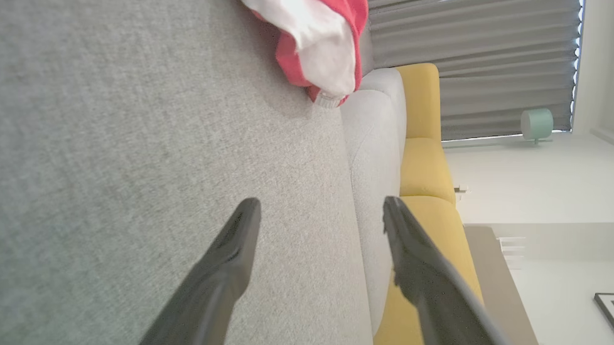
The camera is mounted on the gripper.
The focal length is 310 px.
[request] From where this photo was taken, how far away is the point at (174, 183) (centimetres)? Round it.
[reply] 13 centimetres, roughly.
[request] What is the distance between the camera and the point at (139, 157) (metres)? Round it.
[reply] 0.12 metres.
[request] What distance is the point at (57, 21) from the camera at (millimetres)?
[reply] Approximately 94 millimetres.
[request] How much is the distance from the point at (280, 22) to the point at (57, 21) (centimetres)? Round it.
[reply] Close to 9 centimetres.
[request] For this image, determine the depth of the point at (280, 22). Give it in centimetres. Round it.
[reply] The camera is 16 centimetres from the point at (280, 22).
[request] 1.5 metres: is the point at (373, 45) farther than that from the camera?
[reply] yep
